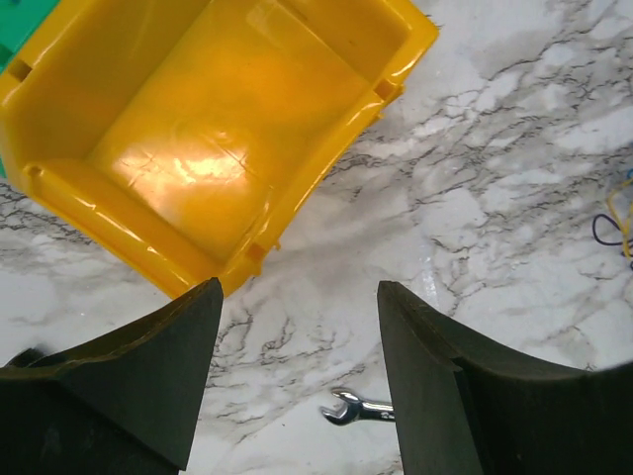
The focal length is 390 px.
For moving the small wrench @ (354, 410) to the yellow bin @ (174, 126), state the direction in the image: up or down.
Up.
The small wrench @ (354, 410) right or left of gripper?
Right.
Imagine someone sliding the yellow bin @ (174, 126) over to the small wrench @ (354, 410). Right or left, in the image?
Right.
